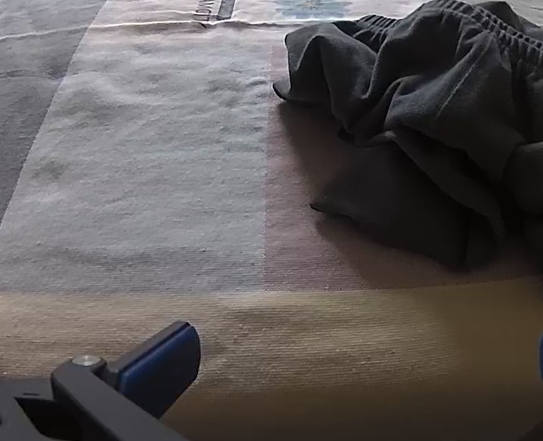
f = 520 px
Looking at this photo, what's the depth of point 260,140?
34 centimeters
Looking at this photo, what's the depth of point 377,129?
30 centimeters
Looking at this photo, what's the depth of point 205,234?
29 centimeters
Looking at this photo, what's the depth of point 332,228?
29 centimeters
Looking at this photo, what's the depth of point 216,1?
47 centimeters
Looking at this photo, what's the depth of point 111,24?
45 centimeters
